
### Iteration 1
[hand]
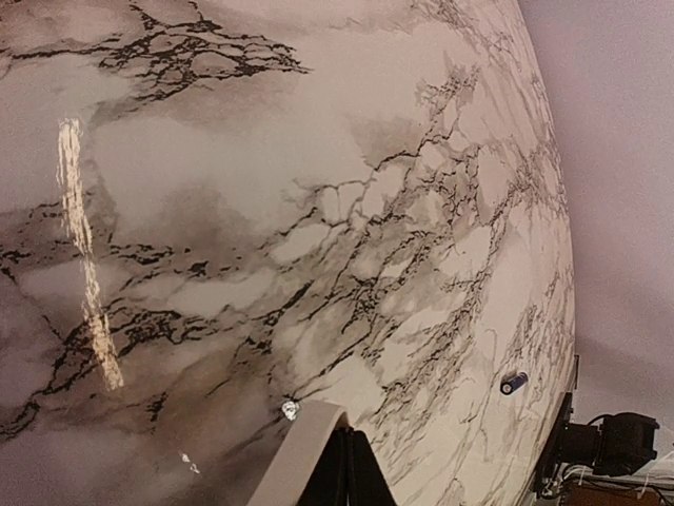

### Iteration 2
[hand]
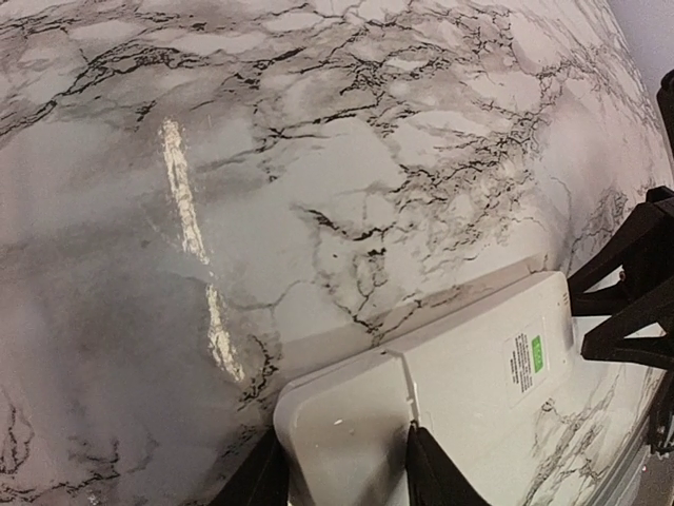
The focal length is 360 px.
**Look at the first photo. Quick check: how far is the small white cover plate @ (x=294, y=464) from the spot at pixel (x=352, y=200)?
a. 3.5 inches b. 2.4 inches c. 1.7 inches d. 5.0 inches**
a

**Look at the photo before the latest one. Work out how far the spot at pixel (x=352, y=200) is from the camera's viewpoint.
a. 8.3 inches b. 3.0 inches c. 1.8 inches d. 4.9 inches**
d

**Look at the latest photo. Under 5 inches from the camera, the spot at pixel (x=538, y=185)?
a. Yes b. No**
b

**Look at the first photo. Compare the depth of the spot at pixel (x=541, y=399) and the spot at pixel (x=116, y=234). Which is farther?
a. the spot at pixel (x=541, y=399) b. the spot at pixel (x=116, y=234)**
a

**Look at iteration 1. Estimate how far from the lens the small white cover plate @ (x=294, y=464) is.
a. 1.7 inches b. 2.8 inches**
b

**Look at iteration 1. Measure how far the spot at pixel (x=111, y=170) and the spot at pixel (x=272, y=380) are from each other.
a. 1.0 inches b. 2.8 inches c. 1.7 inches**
b

